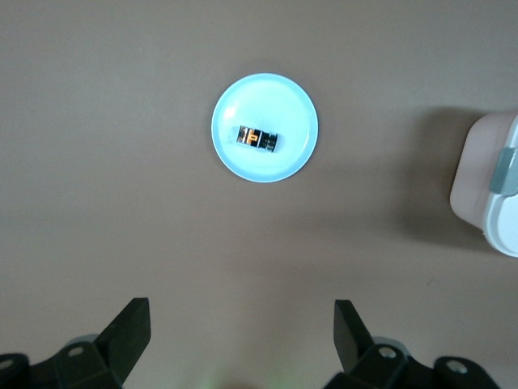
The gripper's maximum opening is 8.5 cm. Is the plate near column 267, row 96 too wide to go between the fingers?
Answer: yes
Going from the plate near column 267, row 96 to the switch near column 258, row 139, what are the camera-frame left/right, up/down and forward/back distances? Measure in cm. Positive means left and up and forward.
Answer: [1.5, -7.9, -1.6]
